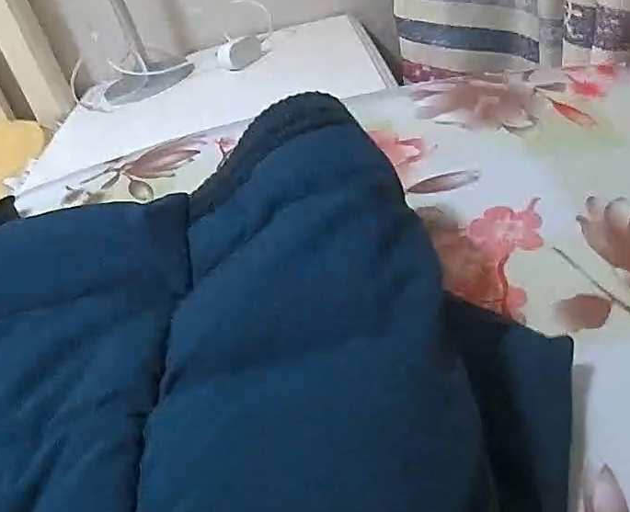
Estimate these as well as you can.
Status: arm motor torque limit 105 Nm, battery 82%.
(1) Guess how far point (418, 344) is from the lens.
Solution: Roughly 116 mm.
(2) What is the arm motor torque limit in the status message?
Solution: 105 Nm
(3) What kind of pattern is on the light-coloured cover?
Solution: It has a floral pattern with pink, red and brownish flowers.
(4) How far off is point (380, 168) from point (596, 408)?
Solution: Roughly 90 mm.
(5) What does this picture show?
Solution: A dark blue padded garment lies on a flower-printed cover, with a white surface holding a stand and a white cable behind it.
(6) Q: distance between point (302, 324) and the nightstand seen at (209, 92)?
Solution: Roughly 730 mm.
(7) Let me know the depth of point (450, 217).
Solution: Roughly 223 mm.
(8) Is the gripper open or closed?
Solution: The gripper can't be seen in this photo, so there's no way to tell.
